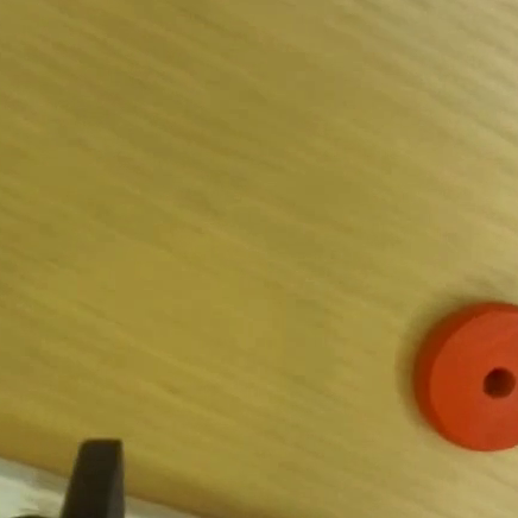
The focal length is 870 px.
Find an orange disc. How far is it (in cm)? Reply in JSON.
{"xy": [490, 368], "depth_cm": 21.2}
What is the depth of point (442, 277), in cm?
21.6
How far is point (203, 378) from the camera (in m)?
0.22
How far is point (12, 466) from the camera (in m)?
0.21
